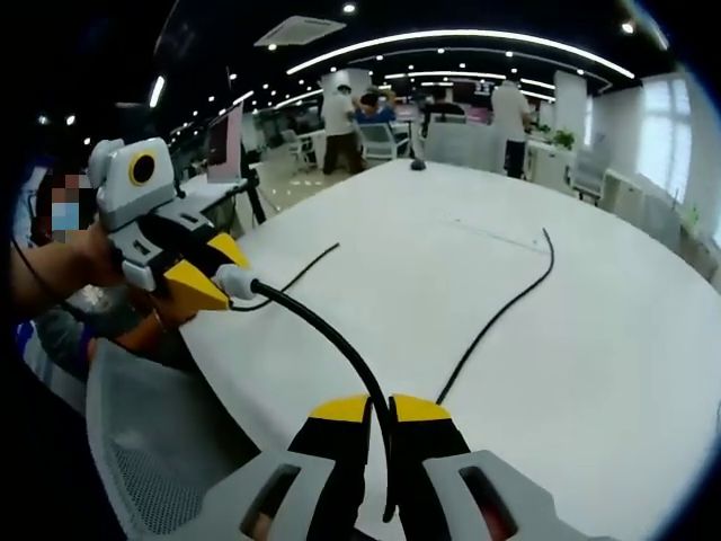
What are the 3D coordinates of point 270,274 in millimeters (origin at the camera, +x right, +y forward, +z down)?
(-202, 453, -11)

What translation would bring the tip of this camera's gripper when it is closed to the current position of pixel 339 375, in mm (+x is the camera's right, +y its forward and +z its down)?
(-42, 150, 56)

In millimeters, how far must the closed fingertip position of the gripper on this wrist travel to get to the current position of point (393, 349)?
176

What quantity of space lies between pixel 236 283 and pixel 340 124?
363.0 centimetres

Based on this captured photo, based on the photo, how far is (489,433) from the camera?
0.634 feet

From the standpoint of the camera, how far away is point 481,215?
0.568 m

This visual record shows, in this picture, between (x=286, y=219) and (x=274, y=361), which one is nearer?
(x=274, y=361)

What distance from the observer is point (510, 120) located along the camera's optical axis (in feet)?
5.780

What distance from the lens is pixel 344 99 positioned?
270.5 centimetres

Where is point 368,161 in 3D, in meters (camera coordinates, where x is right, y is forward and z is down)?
(-0.025, 3.050, -1.656)

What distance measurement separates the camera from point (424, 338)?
30.6 centimetres

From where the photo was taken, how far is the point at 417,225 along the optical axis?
1.785 feet

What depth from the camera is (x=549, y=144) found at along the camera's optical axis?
7.592 ft

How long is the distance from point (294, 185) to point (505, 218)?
359.7cm

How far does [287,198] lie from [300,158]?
60.63 inches

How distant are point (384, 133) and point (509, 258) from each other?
103.23 inches

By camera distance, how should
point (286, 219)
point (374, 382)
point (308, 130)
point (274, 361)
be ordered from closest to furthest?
point (374, 382) → point (274, 361) → point (286, 219) → point (308, 130)

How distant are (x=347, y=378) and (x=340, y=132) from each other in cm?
359.8

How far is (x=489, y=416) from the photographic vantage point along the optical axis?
20.9 cm

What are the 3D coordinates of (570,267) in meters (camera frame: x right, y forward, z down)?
(0.426, 0.375, -0.026)

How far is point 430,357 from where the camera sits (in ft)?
0.925

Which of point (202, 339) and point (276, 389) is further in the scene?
point (202, 339)

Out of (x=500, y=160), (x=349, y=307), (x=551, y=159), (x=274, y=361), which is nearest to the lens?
(x=274, y=361)

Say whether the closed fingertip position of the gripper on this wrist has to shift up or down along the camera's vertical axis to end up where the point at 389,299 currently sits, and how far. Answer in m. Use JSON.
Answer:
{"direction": "up", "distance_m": 0.032}

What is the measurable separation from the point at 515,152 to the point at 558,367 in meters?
2.742

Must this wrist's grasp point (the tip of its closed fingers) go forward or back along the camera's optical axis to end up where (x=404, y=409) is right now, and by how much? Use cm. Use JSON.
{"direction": "back", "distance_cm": 3.9}
